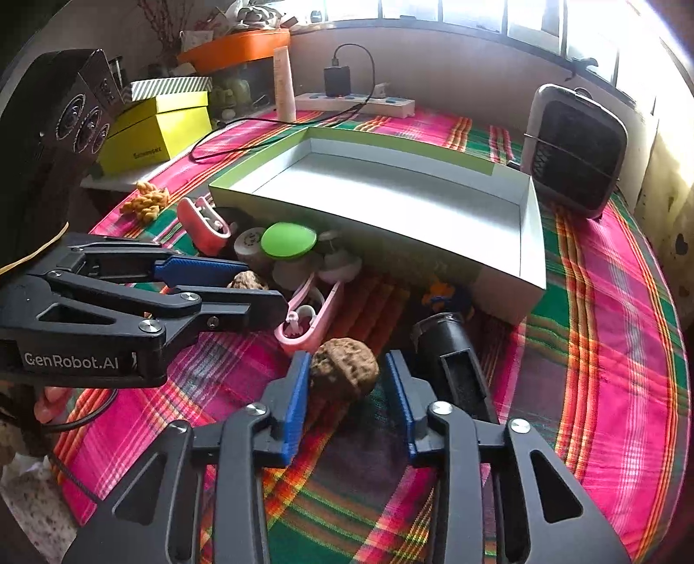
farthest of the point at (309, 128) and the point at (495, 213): The point at (309, 128).
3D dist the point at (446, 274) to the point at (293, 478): 12 cm.
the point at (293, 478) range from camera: 9 cm.
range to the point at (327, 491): 9 cm.
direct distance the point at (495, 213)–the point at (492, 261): 7 cm.
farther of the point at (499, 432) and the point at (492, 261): The point at (492, 261).
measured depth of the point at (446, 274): 13 cm.
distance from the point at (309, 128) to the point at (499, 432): 31 cm.
